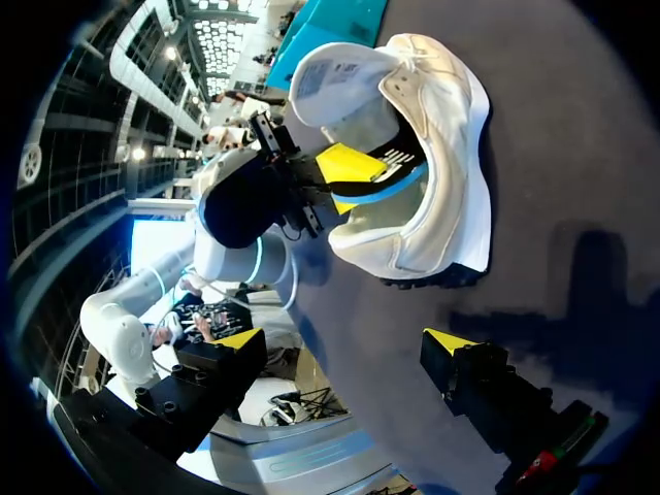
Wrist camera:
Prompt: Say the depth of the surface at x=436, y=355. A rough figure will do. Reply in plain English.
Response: Along the camera's viewing axis, the surface at x=436, y=355 is 9 centimetres out.

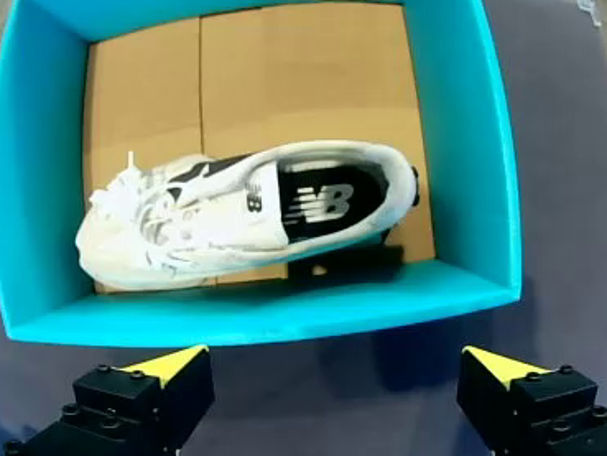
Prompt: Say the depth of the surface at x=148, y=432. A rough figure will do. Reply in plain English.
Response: Along the camera's viewing axis, the surface at x=148, y=432 is 7 centimetres out.

